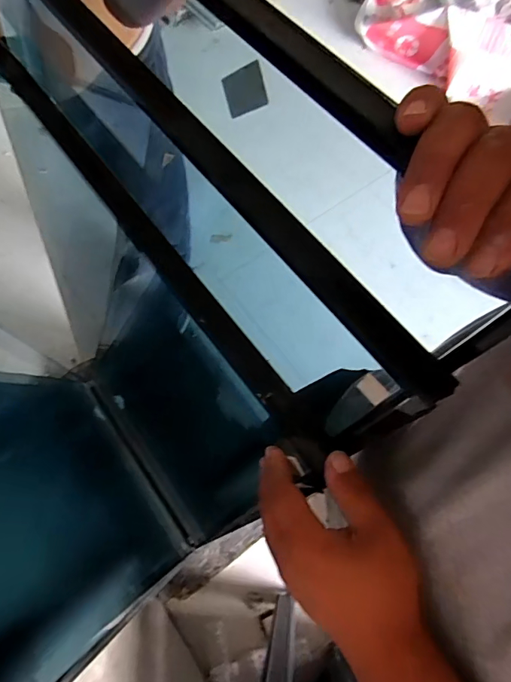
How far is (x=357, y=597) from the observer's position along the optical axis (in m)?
0.29

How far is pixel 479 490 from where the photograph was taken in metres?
0.29

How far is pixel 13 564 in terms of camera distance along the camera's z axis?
103.8 centimetres

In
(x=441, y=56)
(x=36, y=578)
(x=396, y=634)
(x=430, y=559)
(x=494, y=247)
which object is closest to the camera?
(x=494, y=247)

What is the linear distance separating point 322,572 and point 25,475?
120.9 centimetres

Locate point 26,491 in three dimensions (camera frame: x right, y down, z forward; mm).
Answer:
(-685, 450, 1202)

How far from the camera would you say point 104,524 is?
4.166 ft

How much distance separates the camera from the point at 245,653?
1228 millimetres

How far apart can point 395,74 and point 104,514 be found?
96.72 inches

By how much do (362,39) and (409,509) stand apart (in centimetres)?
273.2

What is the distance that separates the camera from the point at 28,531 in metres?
1.13

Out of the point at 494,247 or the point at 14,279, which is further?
the point at 14,279

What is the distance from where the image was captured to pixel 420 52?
7.537 feet

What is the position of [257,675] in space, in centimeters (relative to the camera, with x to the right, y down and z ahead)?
(0.0, 95.0, 120.6)

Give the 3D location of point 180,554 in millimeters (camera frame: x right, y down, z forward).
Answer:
(-238, 665, 1301)

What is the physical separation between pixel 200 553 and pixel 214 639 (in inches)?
8.99

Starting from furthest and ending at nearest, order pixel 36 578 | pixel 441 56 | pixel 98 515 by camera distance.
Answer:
1. pixel 441 56
2. pixel 98 515
3. pixel 36 578

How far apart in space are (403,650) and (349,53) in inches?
104.71

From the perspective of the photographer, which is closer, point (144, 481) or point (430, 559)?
point (430, 559)

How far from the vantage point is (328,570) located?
0.30 meters

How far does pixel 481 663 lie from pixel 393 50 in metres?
2.75

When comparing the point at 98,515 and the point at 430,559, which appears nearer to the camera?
the point at 430,559

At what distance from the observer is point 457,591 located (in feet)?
0.98
